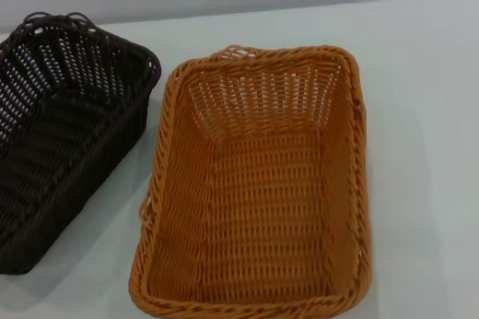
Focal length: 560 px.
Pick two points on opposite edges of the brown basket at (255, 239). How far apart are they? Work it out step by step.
Physical size: about 18.8 cm
Edge pixels: (149, 187), (366, 187)
Size in the image = 366 - 149 = 217 px
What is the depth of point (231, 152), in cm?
60.9
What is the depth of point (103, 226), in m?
0.593
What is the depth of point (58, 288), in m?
0.563
